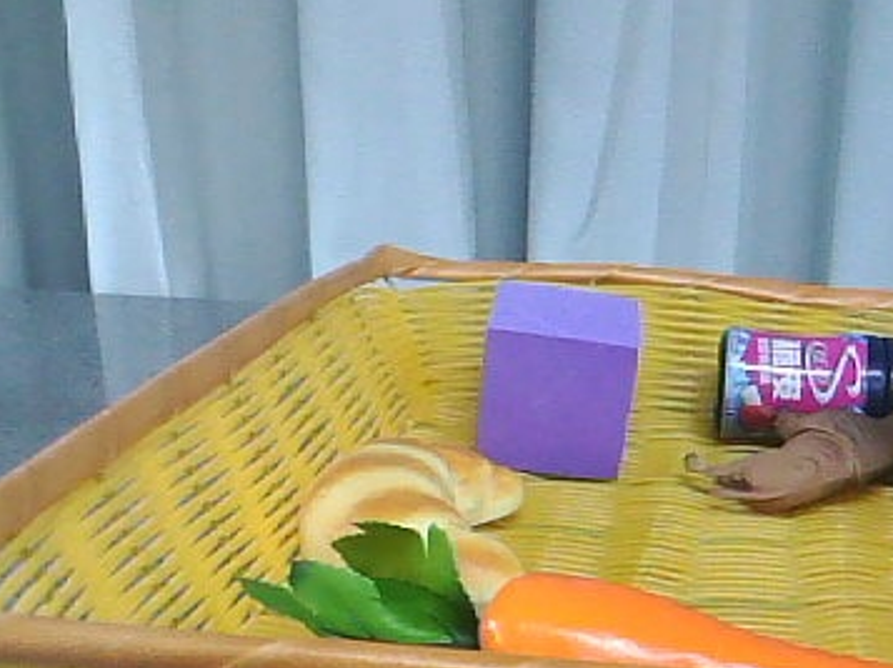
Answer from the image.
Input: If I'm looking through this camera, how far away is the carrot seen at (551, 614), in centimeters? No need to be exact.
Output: Looks like 30 centimeters.
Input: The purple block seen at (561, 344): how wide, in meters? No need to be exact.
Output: 0.06 meters
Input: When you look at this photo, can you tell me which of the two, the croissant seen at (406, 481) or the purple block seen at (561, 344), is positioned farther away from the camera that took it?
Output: The purple block, it's more distant.
